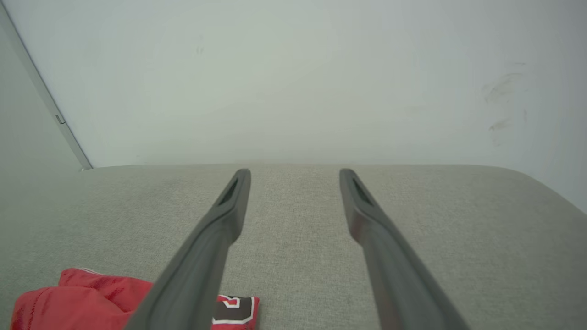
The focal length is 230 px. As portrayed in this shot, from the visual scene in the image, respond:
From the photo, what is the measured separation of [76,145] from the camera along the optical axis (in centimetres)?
86.9

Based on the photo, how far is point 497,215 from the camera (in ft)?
0.974

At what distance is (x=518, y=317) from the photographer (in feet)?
0.618

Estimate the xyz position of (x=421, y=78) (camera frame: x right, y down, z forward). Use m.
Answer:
(0.301, -0.199, 0.517)

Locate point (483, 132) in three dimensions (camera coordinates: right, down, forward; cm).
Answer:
(47.3, -7.7, 54.1)

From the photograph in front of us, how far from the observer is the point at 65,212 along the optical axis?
399 mm

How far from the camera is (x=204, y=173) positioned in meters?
0.493

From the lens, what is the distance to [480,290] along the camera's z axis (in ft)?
0.701

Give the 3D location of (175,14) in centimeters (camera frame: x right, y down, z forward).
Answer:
(-29.9, -38.2, 56.4)

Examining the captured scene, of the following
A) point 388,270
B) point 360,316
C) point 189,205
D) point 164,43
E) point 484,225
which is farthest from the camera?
point 164,43

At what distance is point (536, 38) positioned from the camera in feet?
1.421

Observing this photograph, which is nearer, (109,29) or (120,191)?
(120,191)

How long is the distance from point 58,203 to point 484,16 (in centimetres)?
95.0

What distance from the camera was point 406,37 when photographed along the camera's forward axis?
0.487m

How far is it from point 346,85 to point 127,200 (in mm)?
535

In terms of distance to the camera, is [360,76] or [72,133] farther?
[72,133]

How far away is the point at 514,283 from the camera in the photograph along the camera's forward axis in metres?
0.214

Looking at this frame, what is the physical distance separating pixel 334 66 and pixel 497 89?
0.375 meters

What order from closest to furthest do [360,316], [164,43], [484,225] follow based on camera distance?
[360,316] < [484,225] < [164,43]

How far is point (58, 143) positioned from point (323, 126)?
38.57 inches

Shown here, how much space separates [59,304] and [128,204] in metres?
0.241

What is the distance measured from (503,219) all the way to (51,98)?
1.297 metres

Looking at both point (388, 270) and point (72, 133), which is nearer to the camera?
point (388, 270)
